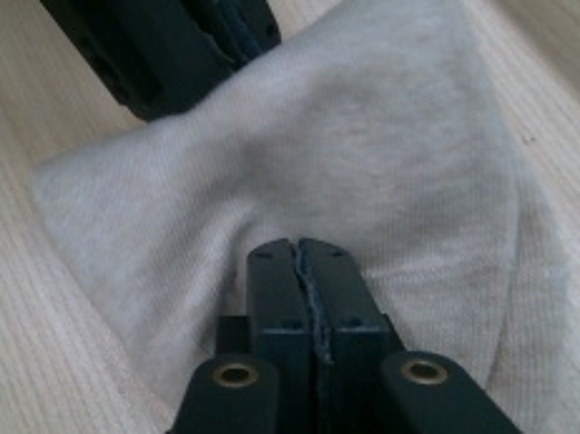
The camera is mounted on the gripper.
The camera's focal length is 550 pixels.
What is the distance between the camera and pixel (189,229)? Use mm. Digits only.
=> 88
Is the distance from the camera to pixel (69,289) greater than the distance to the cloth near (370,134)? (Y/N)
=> Y
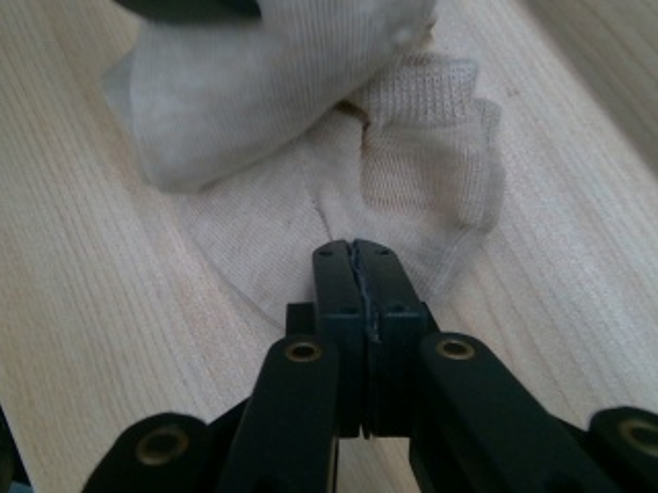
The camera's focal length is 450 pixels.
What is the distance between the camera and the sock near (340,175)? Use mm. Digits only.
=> 105
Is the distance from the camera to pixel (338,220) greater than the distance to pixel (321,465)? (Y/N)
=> Y
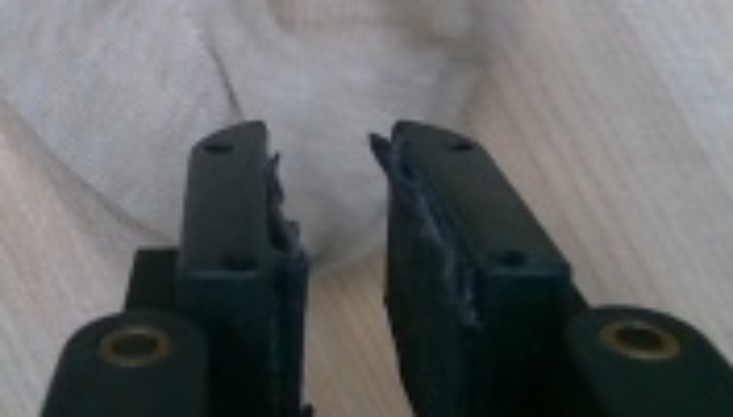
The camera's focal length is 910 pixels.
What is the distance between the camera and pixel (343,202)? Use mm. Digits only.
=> 134
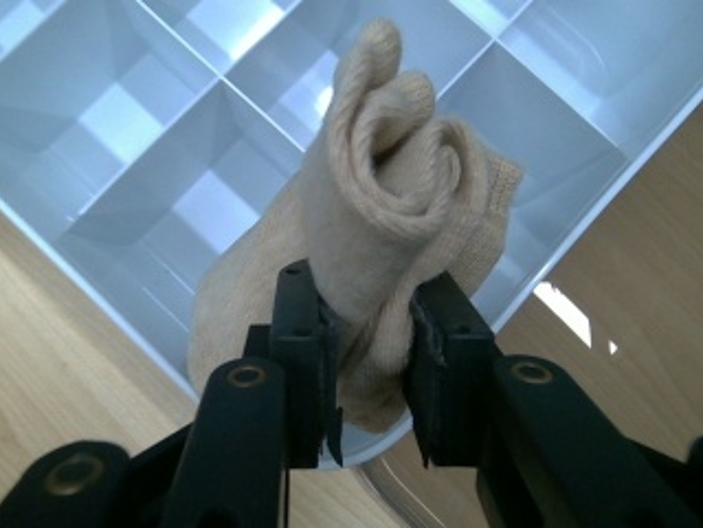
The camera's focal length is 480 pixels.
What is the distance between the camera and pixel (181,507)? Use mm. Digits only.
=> 46
